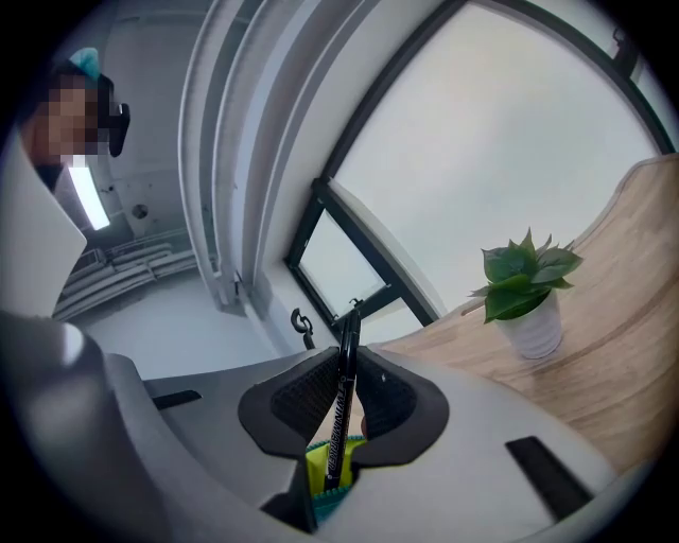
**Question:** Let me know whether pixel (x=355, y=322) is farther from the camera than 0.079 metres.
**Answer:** Yes

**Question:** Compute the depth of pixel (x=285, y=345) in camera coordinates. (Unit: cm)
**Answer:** 178.9 centimetres

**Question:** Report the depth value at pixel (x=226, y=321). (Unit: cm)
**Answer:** 180.3 centimetres

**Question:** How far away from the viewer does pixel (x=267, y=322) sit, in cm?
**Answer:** 183.6 centimetres

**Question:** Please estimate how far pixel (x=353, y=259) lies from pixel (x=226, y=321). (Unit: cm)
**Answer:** 196.1 centimetres

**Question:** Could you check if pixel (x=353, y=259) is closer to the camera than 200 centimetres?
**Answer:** Yes

